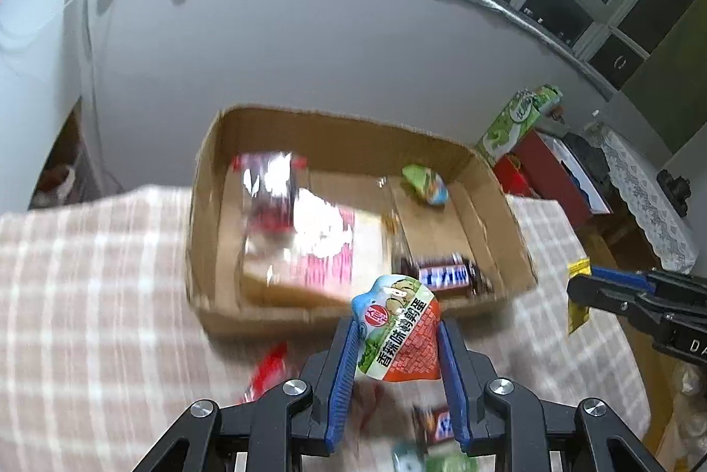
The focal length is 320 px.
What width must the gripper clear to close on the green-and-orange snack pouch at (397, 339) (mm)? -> 29 mm.
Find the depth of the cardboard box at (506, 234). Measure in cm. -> 28.1 cm.
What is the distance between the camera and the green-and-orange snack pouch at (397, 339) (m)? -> 0.113 m.
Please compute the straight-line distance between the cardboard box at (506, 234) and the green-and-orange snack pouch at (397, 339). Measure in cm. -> 20.2 cm.
